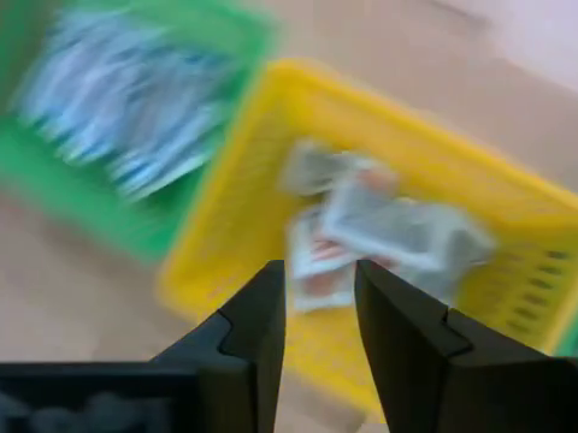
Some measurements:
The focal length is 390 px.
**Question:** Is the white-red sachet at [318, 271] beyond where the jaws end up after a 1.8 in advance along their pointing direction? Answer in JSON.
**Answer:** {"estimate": true}

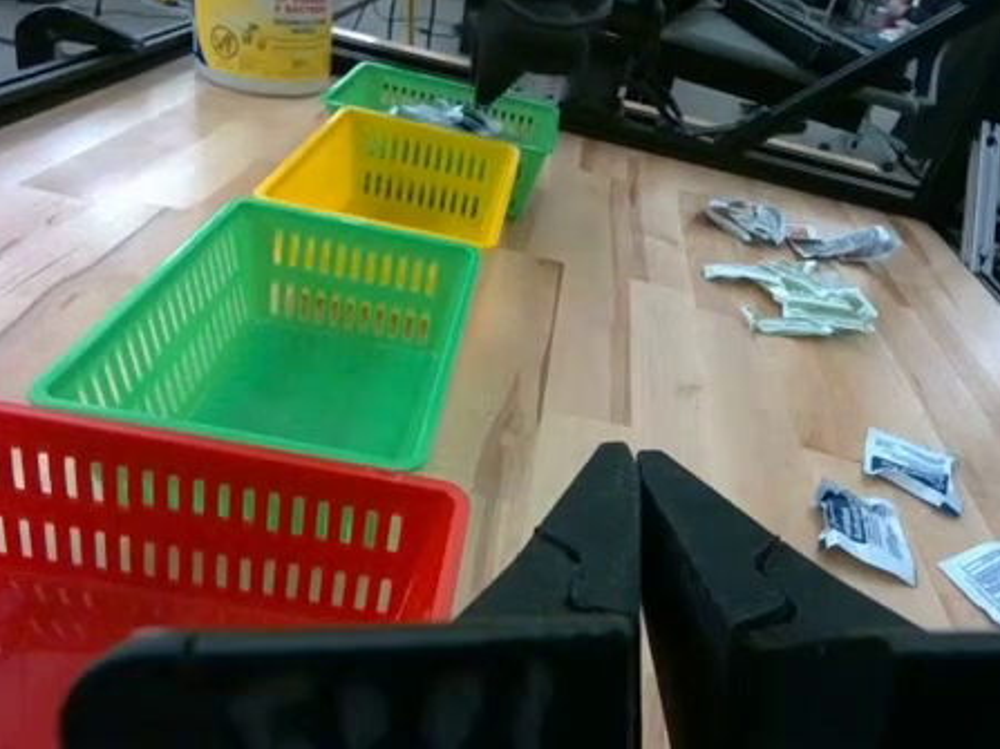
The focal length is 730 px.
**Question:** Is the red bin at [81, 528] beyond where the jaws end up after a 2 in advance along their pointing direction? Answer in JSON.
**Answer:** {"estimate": true}

